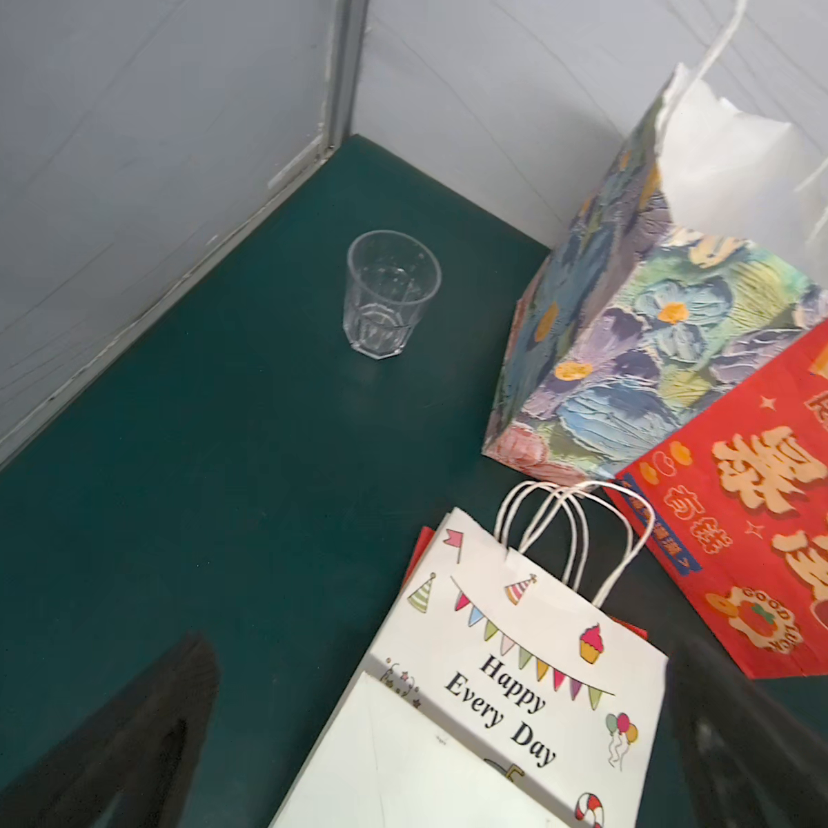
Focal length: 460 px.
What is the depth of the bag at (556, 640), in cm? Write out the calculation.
Physical size ≈ 20.5 cm
Edge pixels: (428, 545), (658, 716)
Apparent size = sqrt((658 - 428)^2 + (716 - 545)^2) = 287 px
Distance = focal length * physical size / apparent size = 460 * 20.5 / 287 = 32.9 cm
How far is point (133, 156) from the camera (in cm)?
35.7
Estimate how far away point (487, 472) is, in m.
0.436
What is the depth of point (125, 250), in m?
0.383
